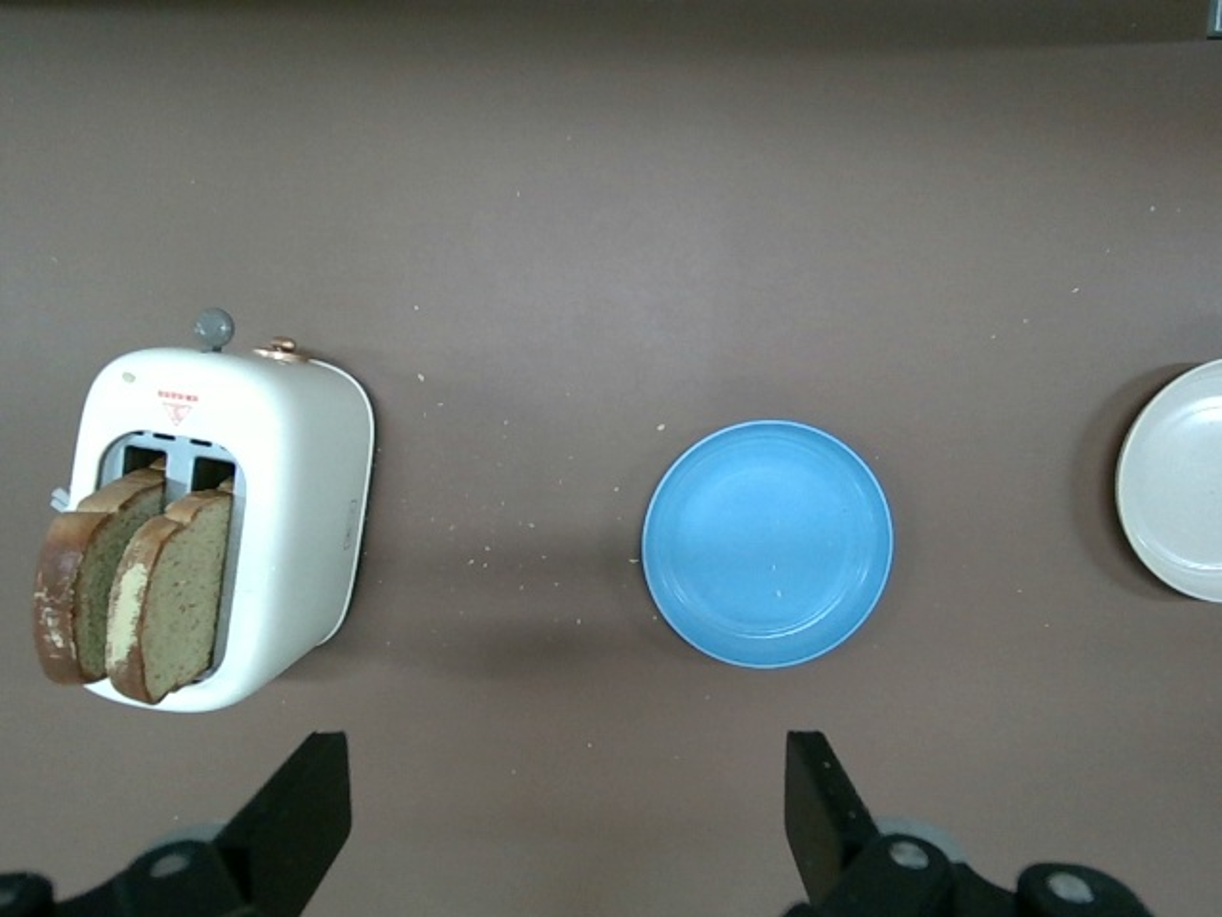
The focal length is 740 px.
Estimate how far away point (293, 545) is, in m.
0.462
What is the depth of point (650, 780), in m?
0.624
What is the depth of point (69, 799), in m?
0.622
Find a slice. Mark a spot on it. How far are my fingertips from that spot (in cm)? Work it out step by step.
Where the fingertips would meet: pixel (570, 746), depth ~ 16.4 cm
Slice: pixel (86, 539), depth ~ 37.3 cm
Ahead = object depth - fingertip depth = 37.3 - 16.4 = 20.9 cm
Right of the fingertips ~ -25.9 cm
Down from the fingertips ~ -2.5 cm
Total distance = sqrt(ahead**2 + right**2 + down**2) = sqrt(20.9**2 + (-25.9)**2 + (-2.5)**2) = 33.4 cm
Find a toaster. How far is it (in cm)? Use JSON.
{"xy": [273, 421], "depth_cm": 43.5}
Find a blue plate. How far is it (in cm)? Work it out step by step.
Pixel: (766, 545)
Opposite edges: (712, 653), (823, 431)
Size in pixels = sqrt((823 - 712)**2 + (653 - 431)**2) = 248 px
Physical size ~ 19.8 cm
Distance from the camera = focal length * physical size / size in pixels = 740 * 19.8 / 248 = 59.1 cm
